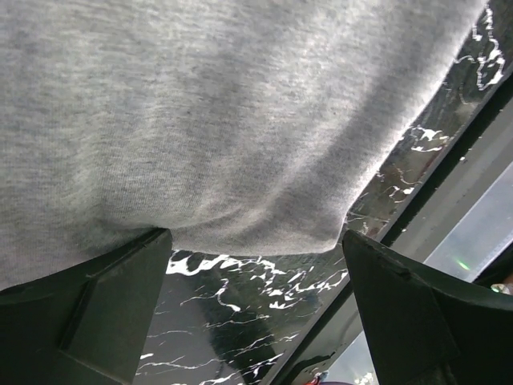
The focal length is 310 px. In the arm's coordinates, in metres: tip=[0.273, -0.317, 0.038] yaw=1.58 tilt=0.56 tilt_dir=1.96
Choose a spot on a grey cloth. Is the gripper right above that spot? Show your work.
Grey cloth: pixel (228, 123)
Where the gripper would land: (253, 235)
Offset right in the image ≈ -0.012 m
Offset up in the image ≈ 0.062 m
Image right, in the arm's axes = (cos(yaw), sin(yaw)) = (cos(1.58), sin(1.58)) = (-0.009, 1.000)
Image up, in the arm's axes = (-sin(yaw), cos(yaw)) = (-1.000, -0.009)
Move = offset right * image right + offset up * image up = -0.012 * (-0.009, 1.000) + 0.062 * (-1.000, -0.009) = (-0.062, -0.013) m
Goal = tip + move = (0.273, -0.317) + (-0.062, -0.013) = (0.211, -0.330) m
Length of the move = sqrt((-0.062)^2 + (-0.013)^2) = 0.063 m
Lined up (within 0.02 m)? 0.063 >= 0.02, so no
